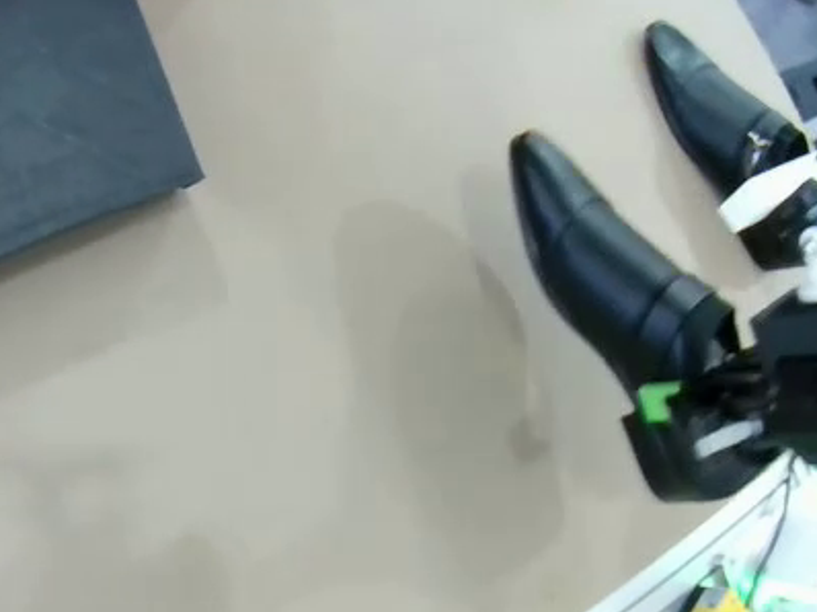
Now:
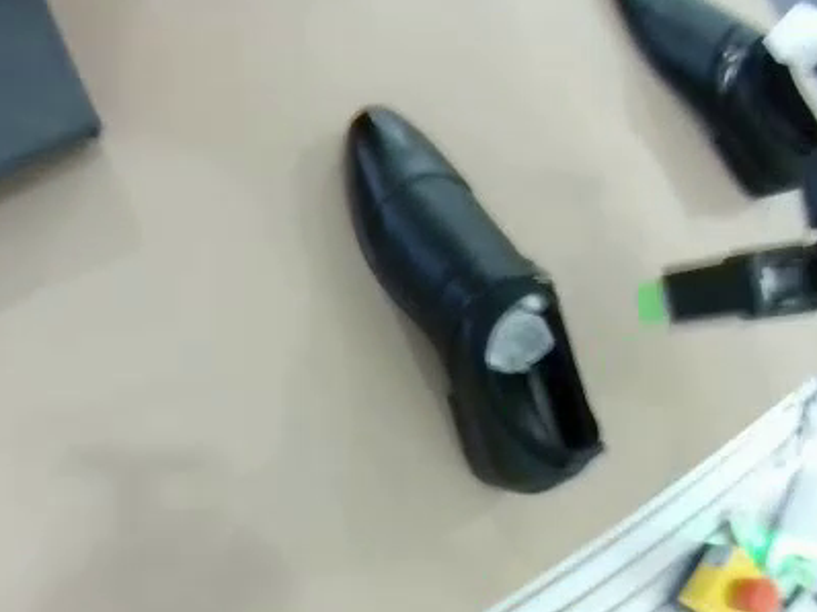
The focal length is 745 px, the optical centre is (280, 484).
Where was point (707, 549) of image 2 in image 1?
[701, 591]
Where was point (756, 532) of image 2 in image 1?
[744, 576]
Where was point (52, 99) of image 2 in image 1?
[162, 150]
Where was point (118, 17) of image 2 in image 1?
[204, 64]
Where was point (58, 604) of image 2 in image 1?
out of view
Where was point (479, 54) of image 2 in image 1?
[534, 128]
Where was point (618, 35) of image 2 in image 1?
[653, 114]
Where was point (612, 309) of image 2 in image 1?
hidden
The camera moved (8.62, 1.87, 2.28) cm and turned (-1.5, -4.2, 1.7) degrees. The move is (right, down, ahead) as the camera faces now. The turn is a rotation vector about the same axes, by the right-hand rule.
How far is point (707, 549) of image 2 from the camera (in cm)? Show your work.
Same point in image 1: (701, 591)
Lens distortion: too large to triangulate
Estimated depth ~ 68.8 cm
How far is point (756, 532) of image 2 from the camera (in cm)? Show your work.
Same point in image 1: (744, 576)
Lens distortion: too large to triangulate
Estimated depth ~ 68.6 cm
